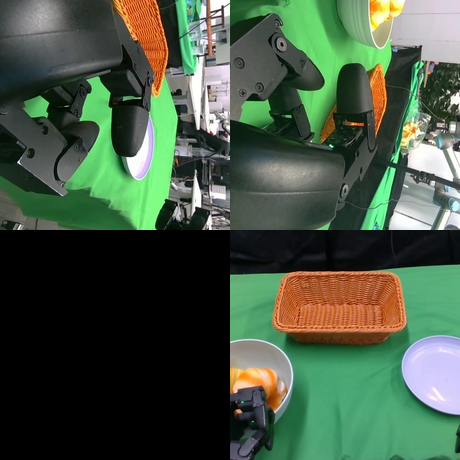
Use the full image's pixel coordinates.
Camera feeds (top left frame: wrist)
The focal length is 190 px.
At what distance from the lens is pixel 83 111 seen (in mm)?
342

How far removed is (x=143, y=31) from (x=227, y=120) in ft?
7.56

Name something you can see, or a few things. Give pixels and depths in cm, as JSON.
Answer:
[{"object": "plate", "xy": [144, 158], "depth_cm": 54.1}]

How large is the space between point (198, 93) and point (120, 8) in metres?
1.39

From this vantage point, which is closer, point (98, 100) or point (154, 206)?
point (98, 100)

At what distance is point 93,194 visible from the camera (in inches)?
14.39

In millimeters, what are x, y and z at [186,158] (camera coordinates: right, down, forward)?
(1111, 672, 2835)

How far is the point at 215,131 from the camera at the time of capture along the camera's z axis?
2832 millimetres

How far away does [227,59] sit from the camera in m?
1.26

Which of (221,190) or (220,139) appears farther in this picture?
(221,190)

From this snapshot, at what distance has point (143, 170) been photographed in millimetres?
513

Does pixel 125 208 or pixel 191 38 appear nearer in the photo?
pixel 125 208

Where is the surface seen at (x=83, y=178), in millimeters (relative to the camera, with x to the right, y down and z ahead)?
(-57, 114, 339)

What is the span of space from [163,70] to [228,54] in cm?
108.1

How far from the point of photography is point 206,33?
3.441ft

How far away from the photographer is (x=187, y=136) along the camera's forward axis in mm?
2135

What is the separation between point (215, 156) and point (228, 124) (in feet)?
1.90

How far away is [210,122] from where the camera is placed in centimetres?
277.6
